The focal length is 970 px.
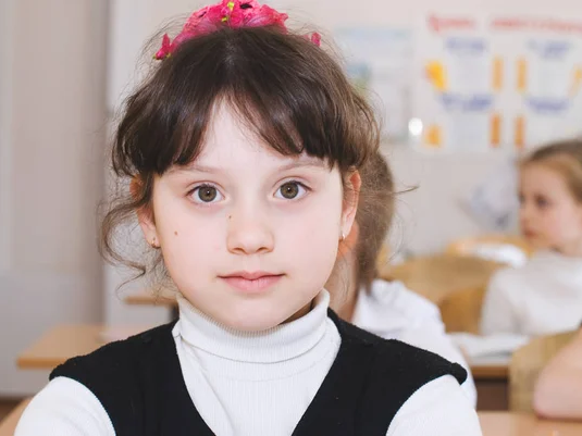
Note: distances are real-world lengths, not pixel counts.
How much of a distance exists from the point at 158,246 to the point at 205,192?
13 cm

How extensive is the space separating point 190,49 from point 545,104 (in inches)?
167

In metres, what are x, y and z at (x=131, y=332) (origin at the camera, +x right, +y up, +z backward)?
(-0.45, -0.32, -2.72)

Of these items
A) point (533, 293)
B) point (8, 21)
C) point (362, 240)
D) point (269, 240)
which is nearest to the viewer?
point (269, 240)

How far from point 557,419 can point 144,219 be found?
84 centimetres

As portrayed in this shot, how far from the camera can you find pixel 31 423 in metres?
0.96

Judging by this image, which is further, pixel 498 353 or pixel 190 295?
pixel 498 353

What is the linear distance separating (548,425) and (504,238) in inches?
134

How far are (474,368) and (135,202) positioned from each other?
51.0 inches

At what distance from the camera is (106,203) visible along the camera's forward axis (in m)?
1.29

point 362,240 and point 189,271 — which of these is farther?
point 362,240

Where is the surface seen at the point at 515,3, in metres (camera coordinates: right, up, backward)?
(1.16, 1.11, -5.01)

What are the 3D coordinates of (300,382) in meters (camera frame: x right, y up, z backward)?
(0.01, -0.18, -1.09)

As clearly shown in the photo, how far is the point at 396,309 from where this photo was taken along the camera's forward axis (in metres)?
1.91

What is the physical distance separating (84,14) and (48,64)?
12.2 inches

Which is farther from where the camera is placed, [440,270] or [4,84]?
[4,84]

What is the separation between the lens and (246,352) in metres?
1.08

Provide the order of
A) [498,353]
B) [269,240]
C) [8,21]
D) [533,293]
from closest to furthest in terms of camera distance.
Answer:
[269,240]
[498,353]
[533,293]
[8,21]

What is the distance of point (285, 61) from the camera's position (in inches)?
39.9

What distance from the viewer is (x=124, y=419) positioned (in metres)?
1.03

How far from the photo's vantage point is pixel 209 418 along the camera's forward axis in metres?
1.06

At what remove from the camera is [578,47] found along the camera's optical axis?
16.6 ft

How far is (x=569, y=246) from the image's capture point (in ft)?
11.0
